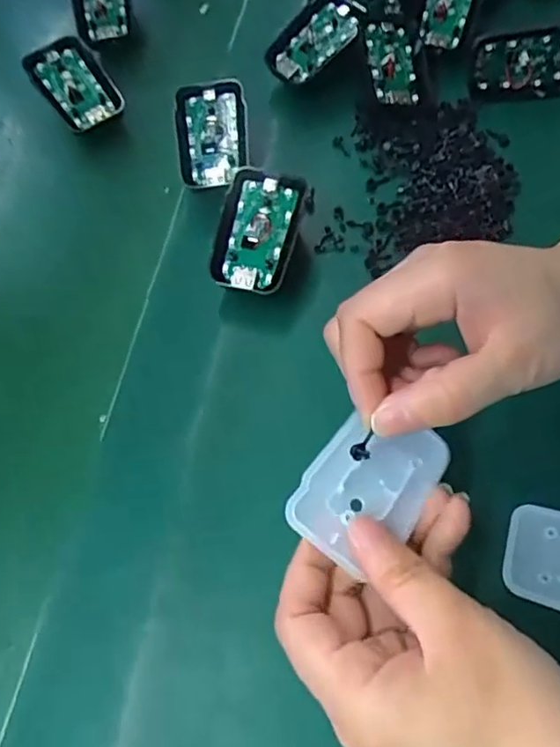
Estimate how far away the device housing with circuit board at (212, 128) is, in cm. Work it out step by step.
Endpoints: (212, 82), (211, 188)
True size: about 6.6 cm
Size in the image = sqrt((212 - 211)^2 + (188 - 82)^2) = 106 px
Focal length: about 600 px
Distance from the camera = focal length * true size / size in the image = 600 * 6.6 / 106 = 37.4 cm
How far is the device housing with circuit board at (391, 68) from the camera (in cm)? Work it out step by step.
Endpoints: (389, 20), (391, 105)
True size: about 5.6 cm
Size in the image = sqrt((391 - 389)^2 + (105 - 20)^2) = 85 px
Distance from the camera = focal length * true size / size in the image = 600 * 5.6 / 85 = 39.5 cm
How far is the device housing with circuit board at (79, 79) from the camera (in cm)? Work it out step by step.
Endpoints: (46, 45), (103, 123)
True size: about 6.6 cm
Size in the image = sqrt((103 - 46)^2 + (123 - 45)^2) = 97 px
Distance from the camera = focal length * true size / size in the image = 600 * 6.6 / 97 = 40.8 cm
